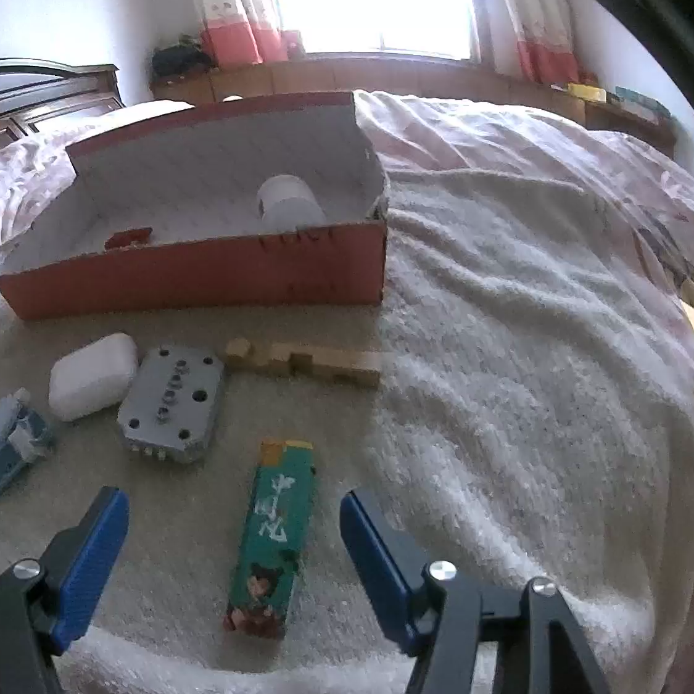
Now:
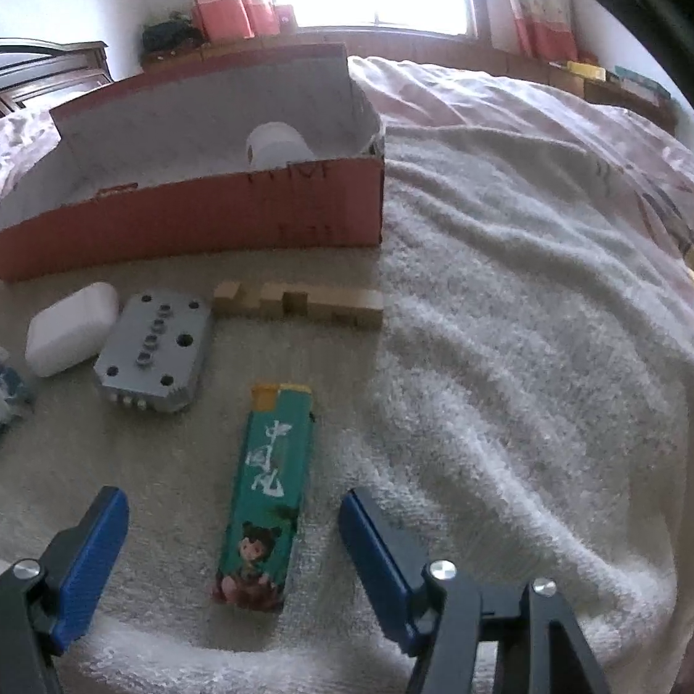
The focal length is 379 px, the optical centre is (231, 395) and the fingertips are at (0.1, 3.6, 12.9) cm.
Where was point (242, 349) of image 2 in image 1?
[251, 405]
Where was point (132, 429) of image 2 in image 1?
[151, 476]
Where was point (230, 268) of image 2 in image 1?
[241, 323]
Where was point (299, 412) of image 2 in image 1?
[302, 466]
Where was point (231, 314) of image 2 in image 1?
[242, 370]
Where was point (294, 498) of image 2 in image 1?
[296, 543]
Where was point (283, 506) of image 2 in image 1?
[286, 549]
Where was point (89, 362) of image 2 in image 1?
[110, 410]
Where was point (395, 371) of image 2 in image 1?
[389, 428]
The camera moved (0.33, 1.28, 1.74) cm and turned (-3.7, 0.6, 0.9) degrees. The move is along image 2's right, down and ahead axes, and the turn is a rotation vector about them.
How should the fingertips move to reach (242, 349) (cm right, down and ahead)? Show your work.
Same point in image 1: (251, 405)
Lens distortion: small
With the camera's turn undone = (251, 405) rotated by (3.7, -0.6, -0.9) degrees = (247, 380)
Parallax in y = 380 − 349 = 31 px
Pixels from centre = 380 − 395 = -15 px
Depth = (focal length × move down − pixels from centre × move ahead) ÷ parallax = (379 × 1.28 − (-15) × 1.74) ÷ 31 = (485.12 − (-26.1)) ÷ 31 = 511.22 ÷ 31 = 16.5 cm
Right of the camera = (x − centre x) × depth ÷ focal length = (242 − 231) × 16.5 ÷ 379 = 0.5 cm
Down from the camera = (y − centre y) × depth ÷ focal length = (349 − 395) × 16.5 ÷ 379 = -2.0 cm
From the fingertips = (right, down, depth) − fingertips = (0.5, -2.0, 16.5) − (0.1, 3.6, 12.9) = (0.4, -5.6, 3.6) cm
If I closed now, would that point be between the fingertips? no
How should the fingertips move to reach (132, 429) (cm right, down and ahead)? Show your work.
Same point in image 1: (151, 476)
Lens distortion: too large to triangulate
Depth by eye ≈ 15.5 cm
Right of the camera ≈ -4.2 cm
Down from the camera ≈ 1.4 cm
From the fingertips = (right, down, depth) − fingertips = (-4.2, 1.4, 15.5) − (0.1, 3.6, 12.9) = (-4.3, -2.2, 2.6) cm
If I closed now, would that point be between the fingertips? no
